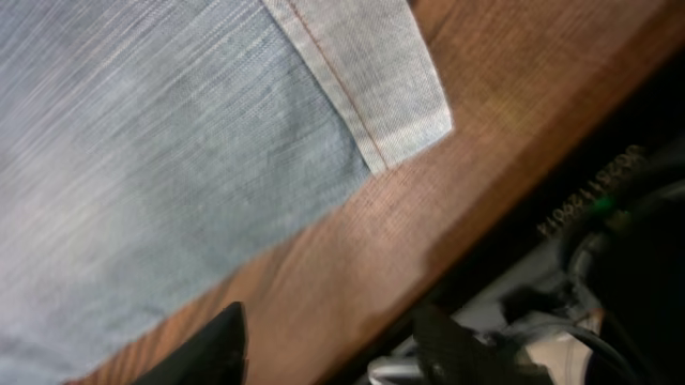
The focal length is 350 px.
> Work out how far the denim at <184, 144> is from the camera's viewpoint.
0.124 m
> is the gripper right of the denim at <184, 144>
Write 1 for yes and 0 for no.
1
> Where does the denim at <184, 144> lie vertically with respect to the gripper's line of approach, according to the wrist camera?
0.035 m up
